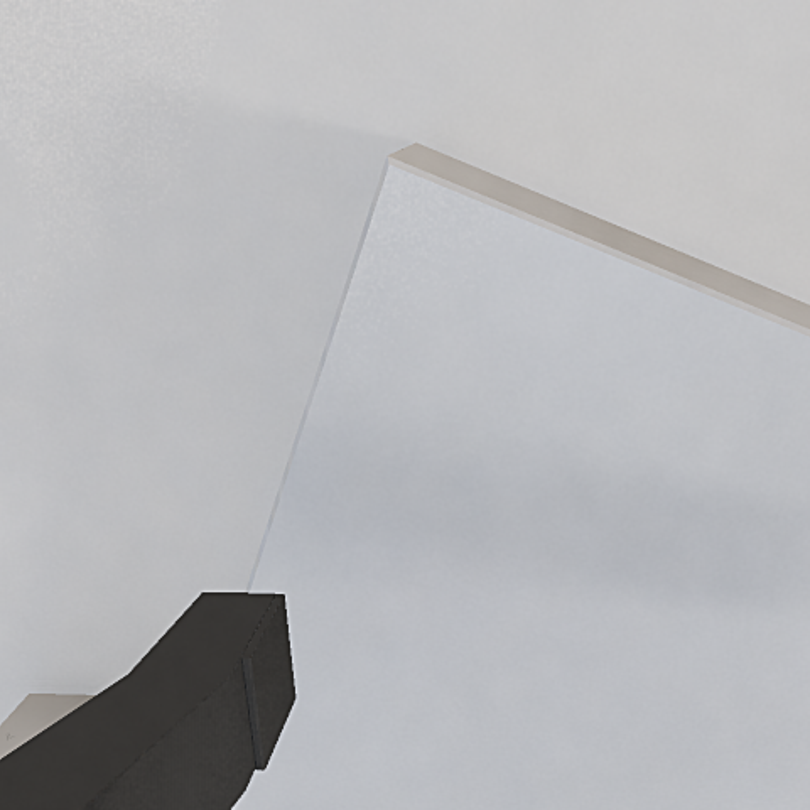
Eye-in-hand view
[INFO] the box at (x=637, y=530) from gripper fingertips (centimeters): 2.0
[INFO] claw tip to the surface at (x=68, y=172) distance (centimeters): 11.4
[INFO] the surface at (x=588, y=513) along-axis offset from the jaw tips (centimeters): 1.9
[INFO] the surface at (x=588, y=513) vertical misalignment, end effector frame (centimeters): up: 1.1
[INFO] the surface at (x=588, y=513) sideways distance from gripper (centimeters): left: 0.7
